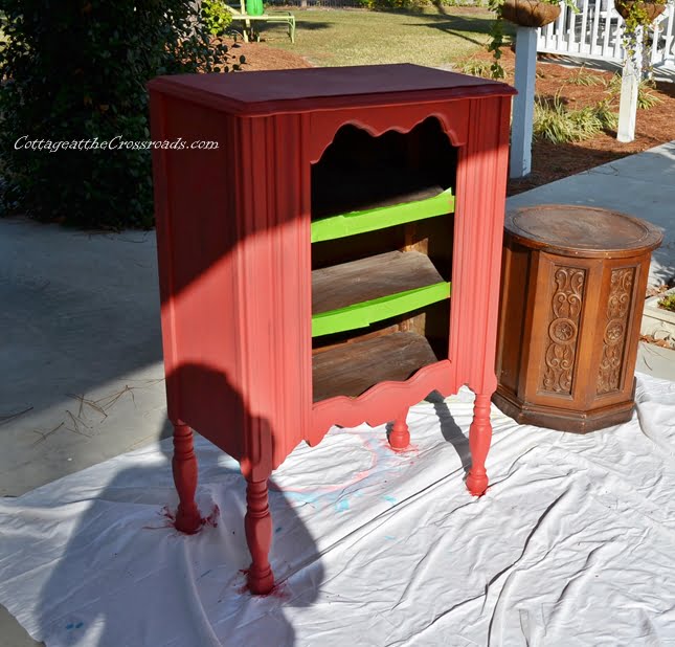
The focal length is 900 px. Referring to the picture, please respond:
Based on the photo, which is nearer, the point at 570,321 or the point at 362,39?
the point at 570,321

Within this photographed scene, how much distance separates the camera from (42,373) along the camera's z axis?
4266 mm

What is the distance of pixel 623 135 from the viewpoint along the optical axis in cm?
927

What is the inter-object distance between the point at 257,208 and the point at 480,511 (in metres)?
1.51

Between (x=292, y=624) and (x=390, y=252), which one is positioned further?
(x=390, y=252)

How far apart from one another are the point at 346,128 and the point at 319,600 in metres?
1.60

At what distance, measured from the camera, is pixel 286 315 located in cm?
251

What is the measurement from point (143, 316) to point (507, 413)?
2.13 metres

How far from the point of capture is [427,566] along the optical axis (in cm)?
293

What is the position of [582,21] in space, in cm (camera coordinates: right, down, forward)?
(328, -404, 1205)

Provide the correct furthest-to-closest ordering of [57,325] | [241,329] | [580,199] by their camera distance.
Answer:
[580,199] → [57,325] → [241,329]

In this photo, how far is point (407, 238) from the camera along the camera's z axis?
333cm

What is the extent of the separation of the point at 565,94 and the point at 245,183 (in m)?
9.79

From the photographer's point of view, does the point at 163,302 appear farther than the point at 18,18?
No

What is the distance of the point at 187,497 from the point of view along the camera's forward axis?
305 cm

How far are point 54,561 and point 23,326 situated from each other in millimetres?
2121

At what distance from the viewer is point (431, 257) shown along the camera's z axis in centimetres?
324

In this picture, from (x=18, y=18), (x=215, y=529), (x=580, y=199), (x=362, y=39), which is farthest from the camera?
(x=362, y=39)

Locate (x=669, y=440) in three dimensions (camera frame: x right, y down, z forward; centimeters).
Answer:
(136, 48, 369)

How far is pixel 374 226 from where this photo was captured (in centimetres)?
268

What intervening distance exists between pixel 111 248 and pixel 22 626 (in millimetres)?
3723

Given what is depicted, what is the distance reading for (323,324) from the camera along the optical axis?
106 inches

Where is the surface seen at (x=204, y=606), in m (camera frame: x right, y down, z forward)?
(-0.40, 0.86, 2.73)
